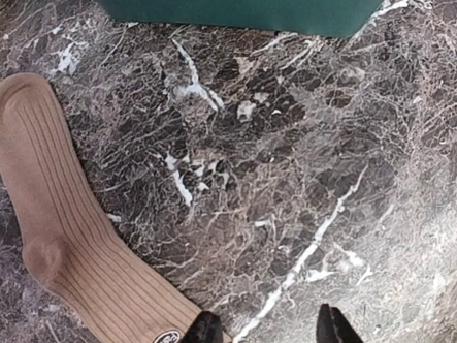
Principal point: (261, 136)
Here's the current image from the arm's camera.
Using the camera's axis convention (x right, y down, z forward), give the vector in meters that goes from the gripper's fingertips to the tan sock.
(-0.145, 0.035, 0.143)
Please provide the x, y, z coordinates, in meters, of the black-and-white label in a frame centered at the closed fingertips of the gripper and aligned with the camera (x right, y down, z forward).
(-0.073, 0.095, 0.131)
